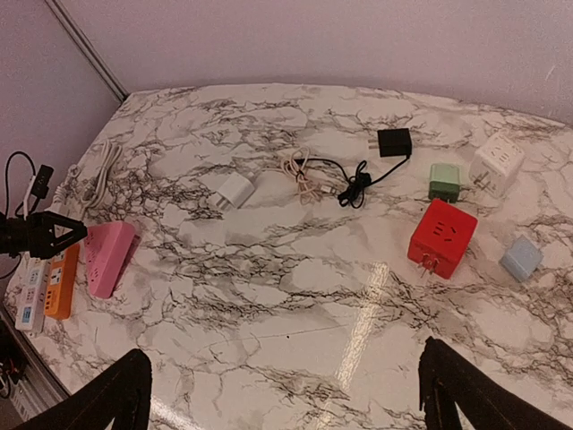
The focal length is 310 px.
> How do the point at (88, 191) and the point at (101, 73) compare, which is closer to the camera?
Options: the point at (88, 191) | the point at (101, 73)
the point at (88, 191)
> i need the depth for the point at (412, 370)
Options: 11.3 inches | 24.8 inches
11.3 inches
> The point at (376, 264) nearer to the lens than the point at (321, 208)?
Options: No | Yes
Yes
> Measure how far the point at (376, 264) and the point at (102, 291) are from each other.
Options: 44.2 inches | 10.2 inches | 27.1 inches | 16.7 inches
16.7 inches
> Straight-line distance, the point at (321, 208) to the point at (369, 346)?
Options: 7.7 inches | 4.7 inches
7.7 inches
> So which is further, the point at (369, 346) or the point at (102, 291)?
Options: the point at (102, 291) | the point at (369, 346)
the point at (102, 291)
